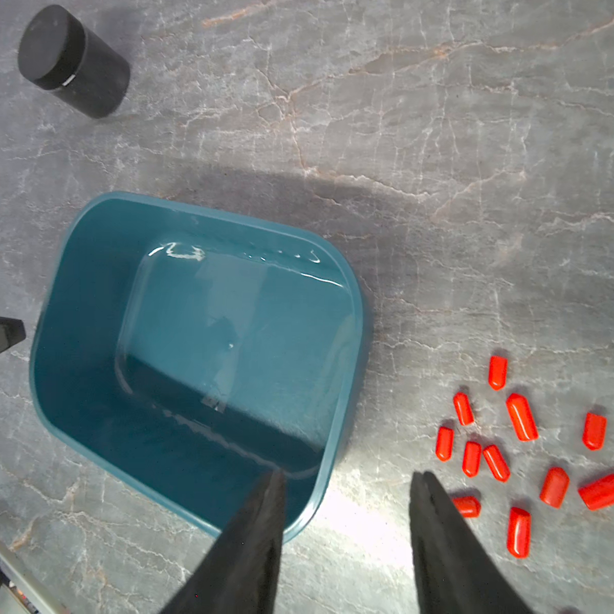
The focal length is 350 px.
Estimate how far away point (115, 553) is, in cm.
28.8
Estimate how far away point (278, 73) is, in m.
0.290
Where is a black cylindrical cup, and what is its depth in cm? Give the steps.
Location: (66, 60)
Endpoints: (50, 91), (97, 36)
Size in pixels = sqrt((97 - 50)**2 + (91 - 36)**2) = 72 px
True size ~ 6.5 cm
Distance = focal length * true size / size in pixels = 350 * 6.5 / 72 = 31.6 cm
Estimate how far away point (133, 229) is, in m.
0.277
